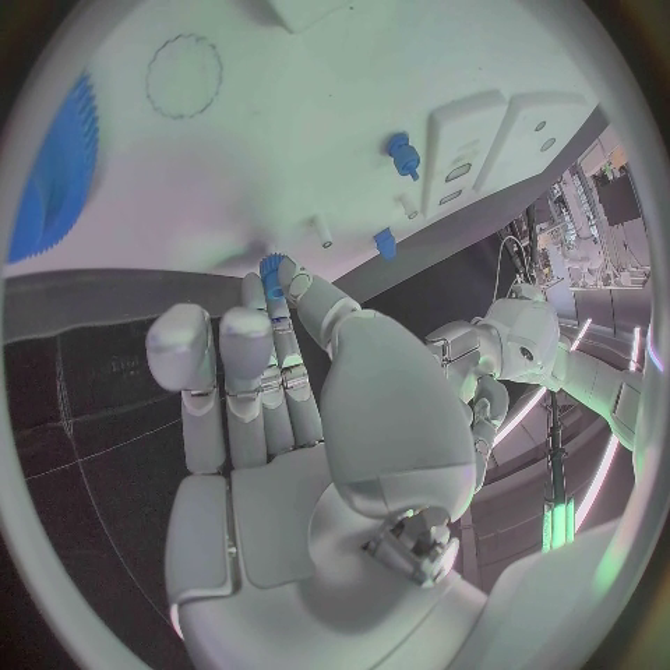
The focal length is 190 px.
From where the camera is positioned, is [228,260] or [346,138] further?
[228,260]

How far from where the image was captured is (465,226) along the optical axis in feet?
0.927

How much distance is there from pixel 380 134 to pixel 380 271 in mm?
300

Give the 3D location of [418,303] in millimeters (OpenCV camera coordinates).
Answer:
(322, -91, 637)

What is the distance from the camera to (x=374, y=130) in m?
0.071

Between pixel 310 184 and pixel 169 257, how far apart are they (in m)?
0.090

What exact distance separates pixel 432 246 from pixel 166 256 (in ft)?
1.332

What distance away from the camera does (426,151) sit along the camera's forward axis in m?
0.091

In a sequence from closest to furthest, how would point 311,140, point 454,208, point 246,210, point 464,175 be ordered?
1. point 311,140
2. point 246,210
3. point 464,175
4. point 454,208

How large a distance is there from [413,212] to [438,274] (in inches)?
21.98

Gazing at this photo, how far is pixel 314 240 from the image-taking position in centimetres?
15.5

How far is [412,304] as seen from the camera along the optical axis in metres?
0.645

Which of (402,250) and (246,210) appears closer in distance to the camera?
(246,210)

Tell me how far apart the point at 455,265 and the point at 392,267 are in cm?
36.7

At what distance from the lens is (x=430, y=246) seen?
1.072ft

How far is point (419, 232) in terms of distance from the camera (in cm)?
23.3

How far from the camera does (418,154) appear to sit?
0.260 ft

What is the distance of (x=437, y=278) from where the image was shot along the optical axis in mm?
590

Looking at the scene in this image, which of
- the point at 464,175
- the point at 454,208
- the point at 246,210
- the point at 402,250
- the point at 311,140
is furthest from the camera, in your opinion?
the point at 402,250

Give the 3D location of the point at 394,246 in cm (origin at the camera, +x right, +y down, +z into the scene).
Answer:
(7.0, -7.6, 18.7)

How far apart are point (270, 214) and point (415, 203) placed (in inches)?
5.35

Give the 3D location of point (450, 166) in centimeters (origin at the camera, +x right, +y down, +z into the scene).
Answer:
(8.8, -9.8, 9.9)
